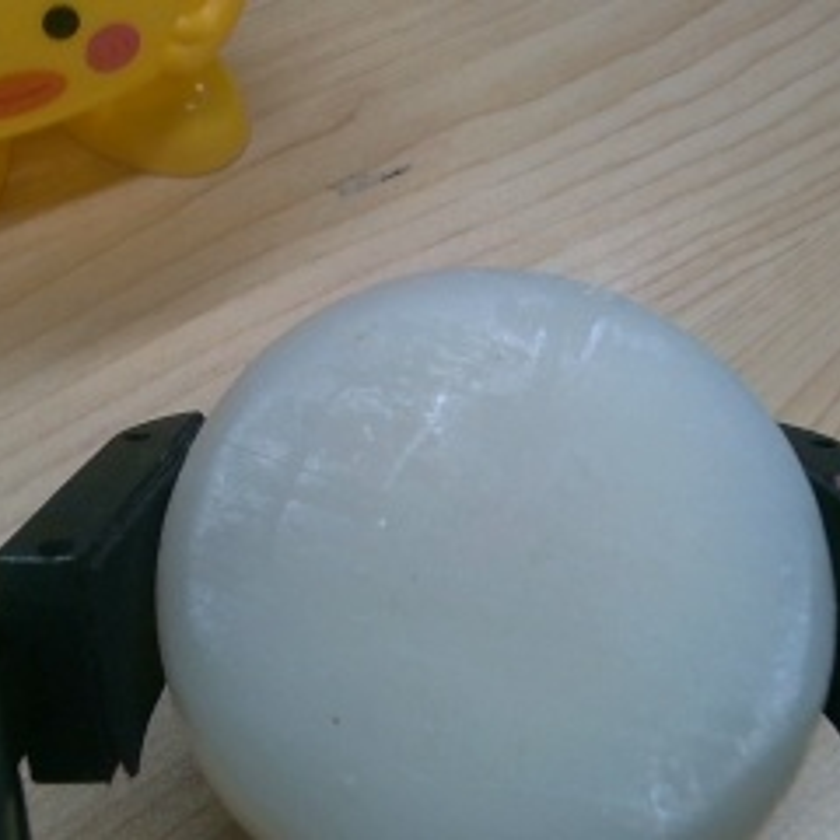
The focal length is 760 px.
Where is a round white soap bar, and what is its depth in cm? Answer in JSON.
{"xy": [498, 596], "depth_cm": 6.8}
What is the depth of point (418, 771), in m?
0.06
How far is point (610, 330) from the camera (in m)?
0.08
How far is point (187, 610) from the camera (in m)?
0.07
